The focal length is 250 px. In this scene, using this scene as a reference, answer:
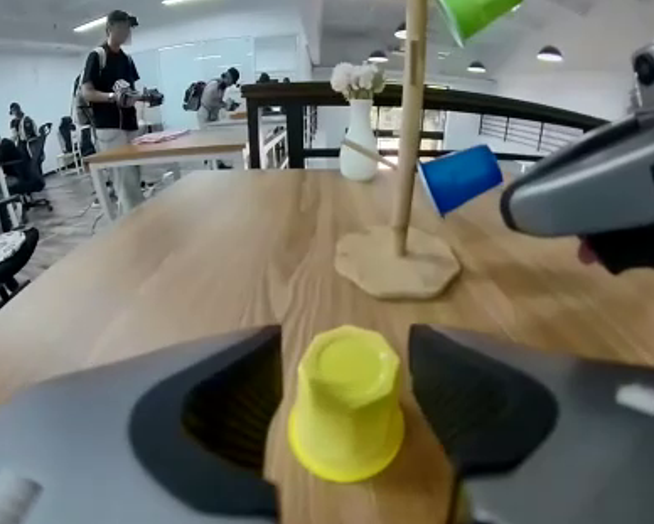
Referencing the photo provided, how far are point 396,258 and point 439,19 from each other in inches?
253.73

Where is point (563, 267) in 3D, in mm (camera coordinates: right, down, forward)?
(334, 26, 285)

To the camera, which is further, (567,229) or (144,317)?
(144,317)

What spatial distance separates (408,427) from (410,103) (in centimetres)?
27.8

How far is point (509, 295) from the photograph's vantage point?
0.257 m

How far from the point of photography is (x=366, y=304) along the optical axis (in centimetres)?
26.5

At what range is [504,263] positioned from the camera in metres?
0.307

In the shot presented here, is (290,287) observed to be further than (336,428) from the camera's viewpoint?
Yes

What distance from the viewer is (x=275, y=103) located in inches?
28.63

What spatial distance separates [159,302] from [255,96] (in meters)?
0.735

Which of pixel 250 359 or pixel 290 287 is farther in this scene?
pixel 290 287

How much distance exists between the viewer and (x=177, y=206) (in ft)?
1.585

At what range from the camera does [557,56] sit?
257.8 cm

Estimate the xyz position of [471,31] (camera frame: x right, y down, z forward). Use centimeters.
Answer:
(13.4, -20.5, 14.9)

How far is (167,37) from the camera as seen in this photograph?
3.351 m

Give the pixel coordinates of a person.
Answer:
(112,83)

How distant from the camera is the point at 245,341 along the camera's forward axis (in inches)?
3.27

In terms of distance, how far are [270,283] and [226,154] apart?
1041mm
